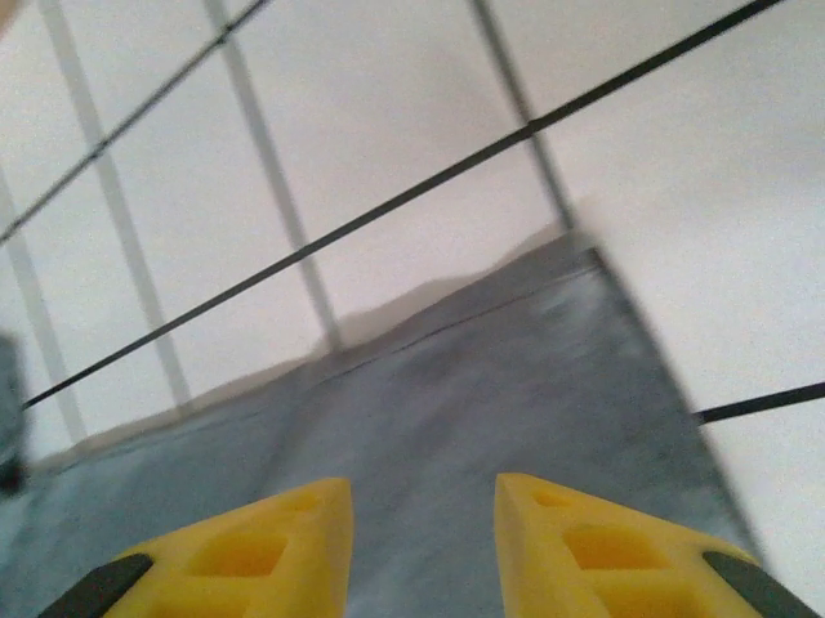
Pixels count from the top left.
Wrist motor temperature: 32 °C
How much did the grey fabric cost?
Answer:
Can't tell from the photo.
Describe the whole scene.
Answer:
A grey, slightly creased cloth-like sheet lies against a white tiled surface with dark lines between the tiles. Two yellow gripper fingers reach in from the bottom edge, and a blurry dark object sits at the left edge.
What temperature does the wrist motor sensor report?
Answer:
The wrist motor sensor reports 32 °C.
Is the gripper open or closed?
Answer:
The gripper is open, with a gap between its two fingers.
Relative to my fingertips, how far to the side is the grey cloth @ x=489, y=412 (cm)? Number only. Count right as positive.
Answer:
2.4
